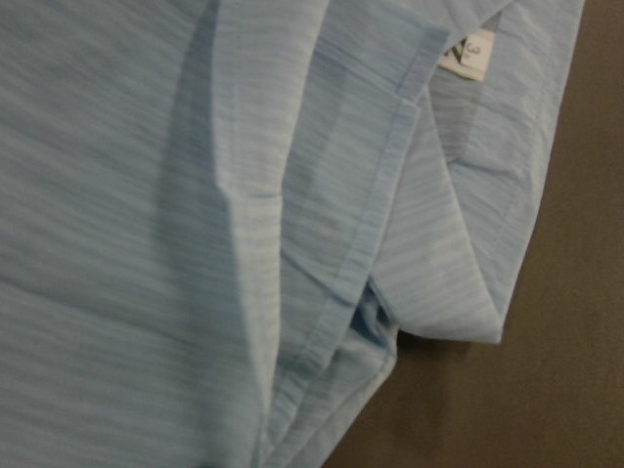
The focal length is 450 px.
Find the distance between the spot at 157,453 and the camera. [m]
0.135 metres

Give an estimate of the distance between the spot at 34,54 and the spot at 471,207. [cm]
15.7 centimetres

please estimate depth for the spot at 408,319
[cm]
15.3 centimetres

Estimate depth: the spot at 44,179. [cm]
13.1 centimetres

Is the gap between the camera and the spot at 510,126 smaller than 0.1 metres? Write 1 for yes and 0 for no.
0

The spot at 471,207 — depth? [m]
0.177 metres

